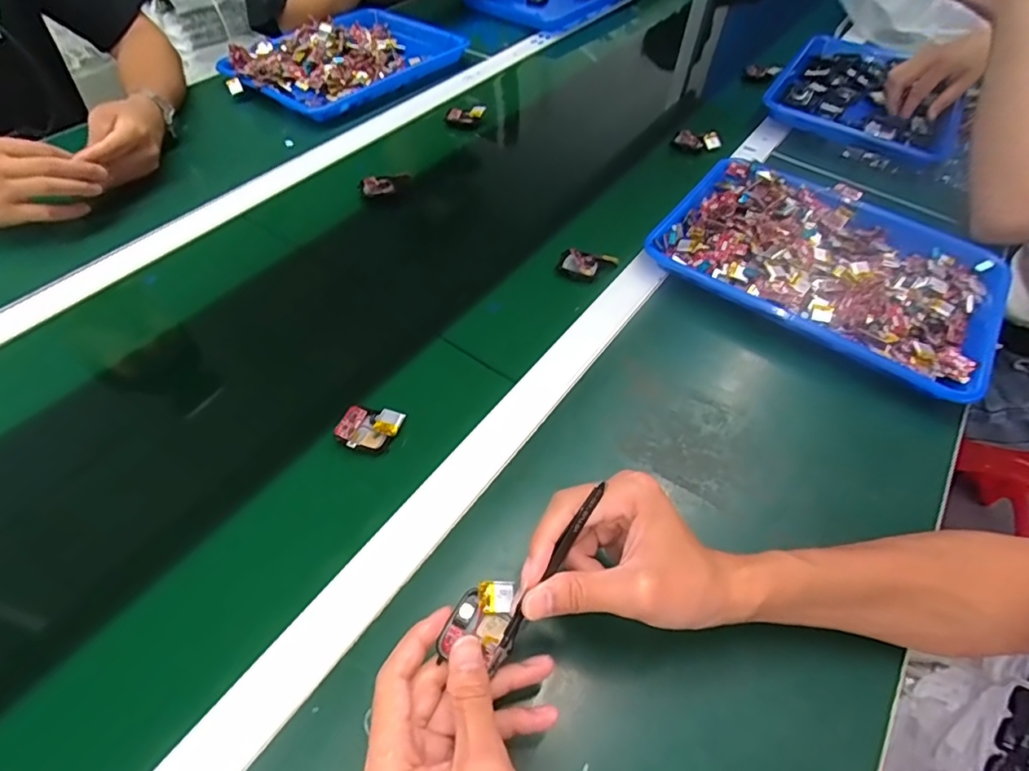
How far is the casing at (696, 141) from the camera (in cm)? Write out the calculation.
Endpoints: (671, 140), (722, 143)
Physical size ≈ 7.0 cm
Size in pixels = √((722 − 671)² + (143 − 140)²) = 51 px
Focal length ≈ 540 px
Depth = focal length × physical size ÷ size in pixels = 540 × 7.0 ÷ 51 = 74.1 cm
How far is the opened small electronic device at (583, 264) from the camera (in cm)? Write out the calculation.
Endpoints: (561, 254), (616, 266)
Physical size ≈ 6.1 cm
Size in pixels = √((616 − 561)² + (266 − 254)²) = 56 px
Depth = focal length × physical size ÷ size in pixels = 540 × 6.1 ÷ 56 = 58.8 cm
